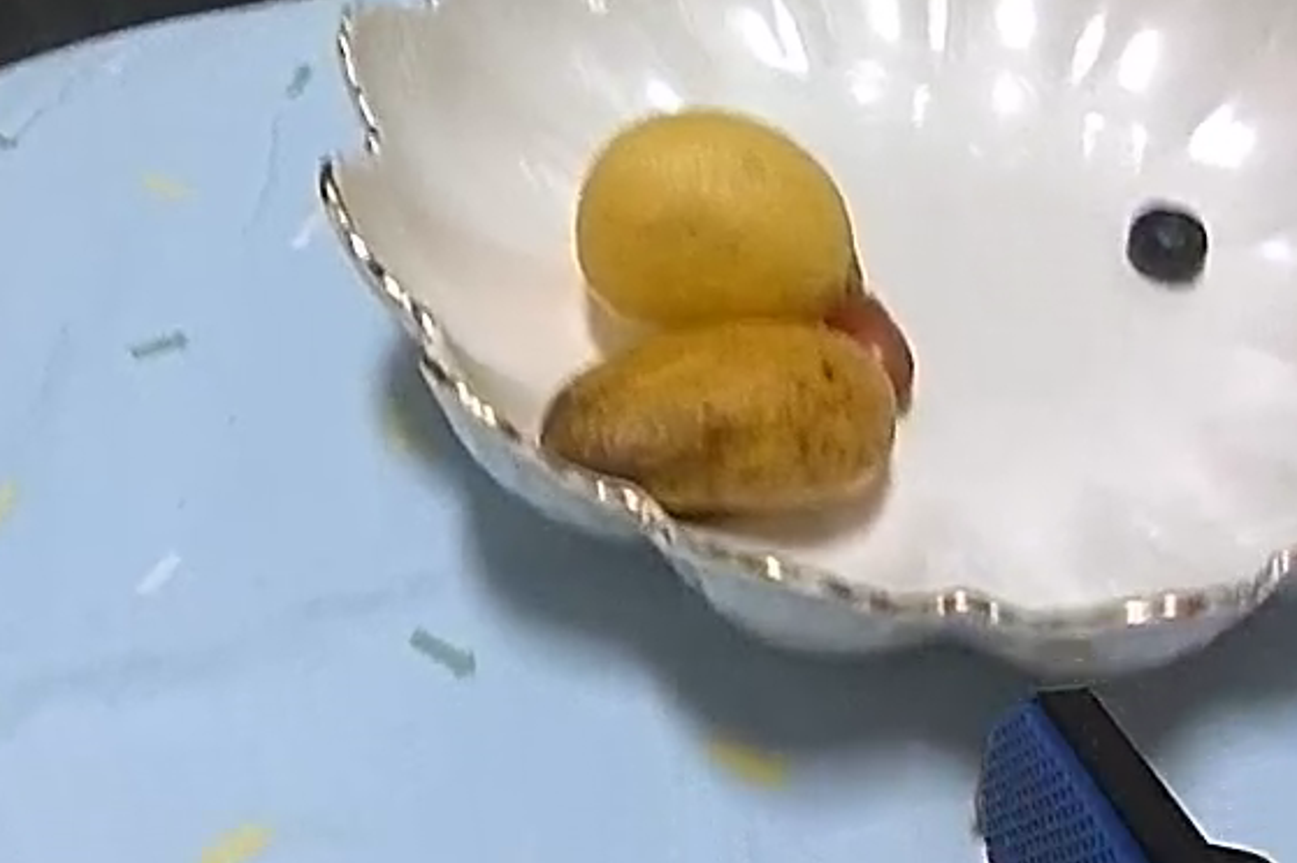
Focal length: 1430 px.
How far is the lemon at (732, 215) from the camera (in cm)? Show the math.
Physical size ~ 5.8 cm
Edge pixels: (577, 225), (845, 208)
Size in pixels = sqrt((845 - 577)**2 + (225 - 208)**2) = 269 px
Depth = focal length * physical size / size in pixels = 1430 * 5.8 / 269 = 30.8 cm
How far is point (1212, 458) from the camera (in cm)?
28.4
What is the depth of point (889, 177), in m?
0.367
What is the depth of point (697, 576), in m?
0.226
